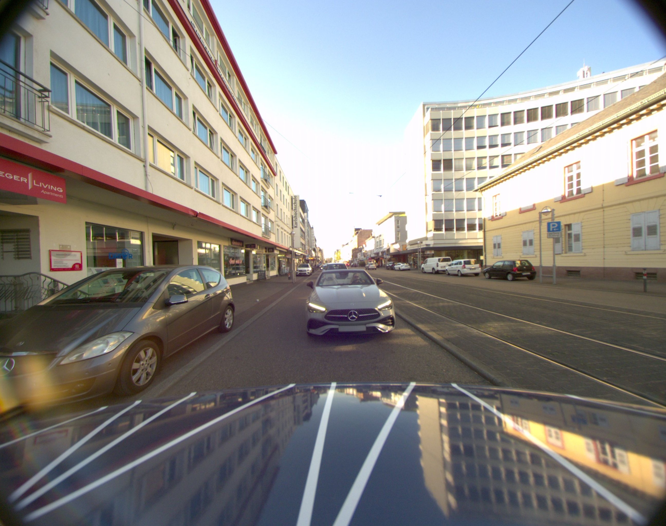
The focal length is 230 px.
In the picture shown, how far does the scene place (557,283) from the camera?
46.2 feet

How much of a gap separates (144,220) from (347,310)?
8302 millimetres

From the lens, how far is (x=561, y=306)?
7.46m

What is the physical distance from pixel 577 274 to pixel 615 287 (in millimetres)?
4609

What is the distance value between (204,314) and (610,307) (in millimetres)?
12018

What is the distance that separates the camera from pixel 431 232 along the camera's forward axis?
38059 millimetres

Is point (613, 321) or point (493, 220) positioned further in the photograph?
point (493, 220)

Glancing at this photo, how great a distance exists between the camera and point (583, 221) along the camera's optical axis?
15.1 metres

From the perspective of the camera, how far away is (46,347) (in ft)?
8.12

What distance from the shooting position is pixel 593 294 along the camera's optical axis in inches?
402

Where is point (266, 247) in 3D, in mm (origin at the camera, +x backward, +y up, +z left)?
(-23410, 1824, 6747)

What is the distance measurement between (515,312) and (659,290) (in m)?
9.80

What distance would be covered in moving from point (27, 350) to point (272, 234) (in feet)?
84.2

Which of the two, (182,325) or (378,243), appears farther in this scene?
(378,243)

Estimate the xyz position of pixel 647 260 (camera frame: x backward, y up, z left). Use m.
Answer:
(-12.16, 0.24, -16.27)

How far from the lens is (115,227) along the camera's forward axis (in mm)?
7168

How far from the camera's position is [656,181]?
38.5ft

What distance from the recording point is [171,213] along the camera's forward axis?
7.29m

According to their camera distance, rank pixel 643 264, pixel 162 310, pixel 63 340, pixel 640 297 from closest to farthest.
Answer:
pixel 63 340 → pixel 162 310 → pixel 640 297 → pixel 643 264

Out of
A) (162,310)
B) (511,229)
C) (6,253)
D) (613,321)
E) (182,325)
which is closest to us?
(162,310)

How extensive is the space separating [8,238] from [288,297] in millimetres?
8709

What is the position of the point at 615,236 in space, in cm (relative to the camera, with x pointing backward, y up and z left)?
(-1346, 169, -1618)

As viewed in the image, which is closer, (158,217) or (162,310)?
(162,310)
